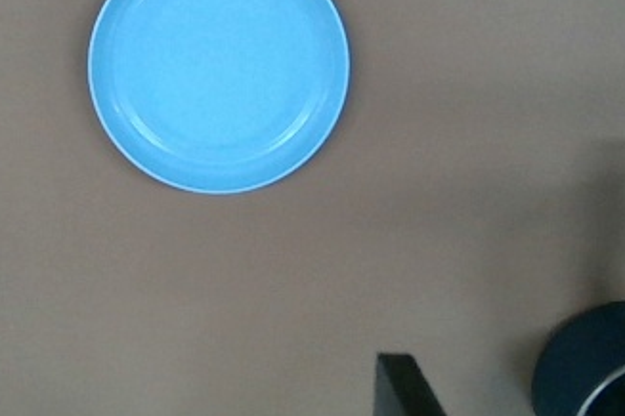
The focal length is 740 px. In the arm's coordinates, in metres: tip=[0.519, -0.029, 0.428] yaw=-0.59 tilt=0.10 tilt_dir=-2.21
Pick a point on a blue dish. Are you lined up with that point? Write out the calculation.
Blue dish: pixel (218, 65)
Going straight down, the gripper lands at: (196, 62)
Error right in the picture ≈ 0.017 m
Error up in the picture ≈ -0.003 m
Picture right, in the arm's axes = (cos(yaw), sin(yaw)) = (cos(-0.59), sin(-0.59)) = (0.831, -0.556)
Picture up, in the arm's axes = (-sin(yaw), cos(yaw)) = (0.556, 0.831)
Move = error right * picture right + error up * picture up = 0.017 * (0.831, -0.556) + (-0.003) * (0.556, 0.831) = (0.012, -0.012) m
Target = tip + move = (0.519, -0.029) + (0.012, -0.012) = (0.531, -0.041) m
Length of the move = sqrt(0.012^2 + (-0.012)^2) = 0.017 m
Lined up (within 0.02 m)? 0.017 < 0.02, so yes
